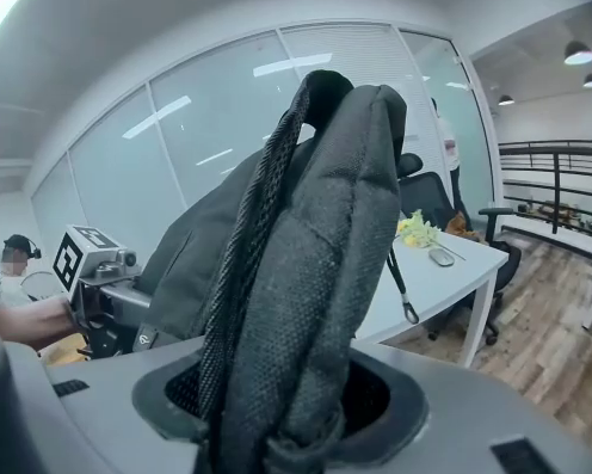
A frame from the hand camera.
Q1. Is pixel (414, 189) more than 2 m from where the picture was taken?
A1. no

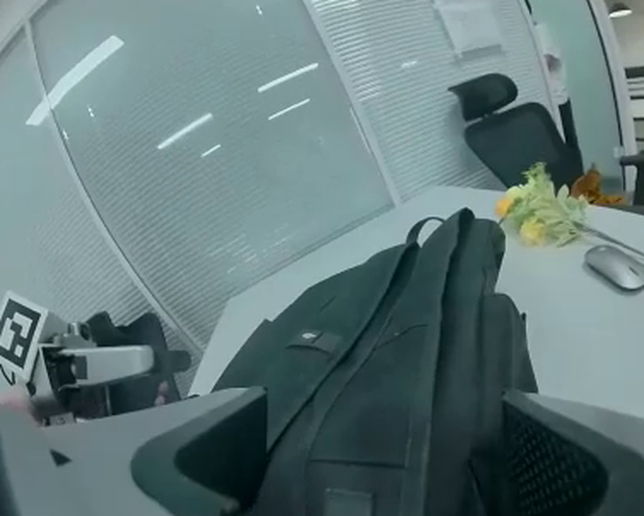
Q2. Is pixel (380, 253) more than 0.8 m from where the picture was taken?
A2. no

